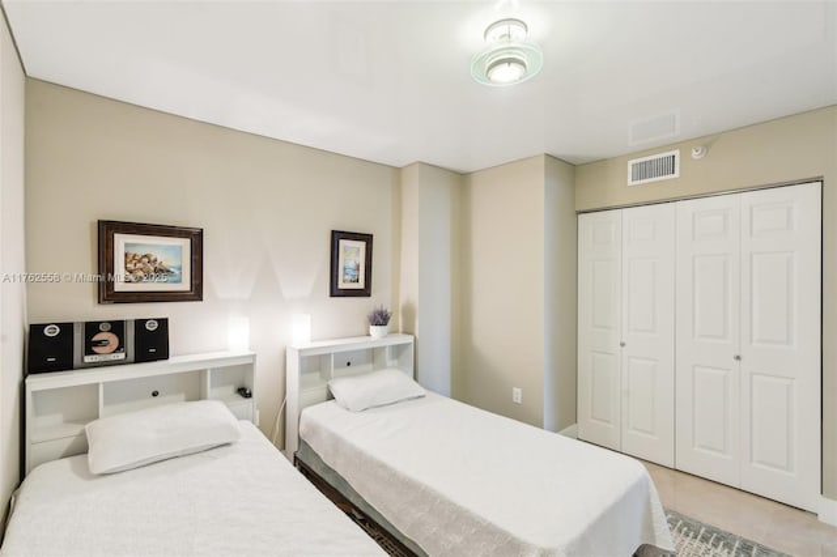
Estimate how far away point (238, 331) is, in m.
2.646
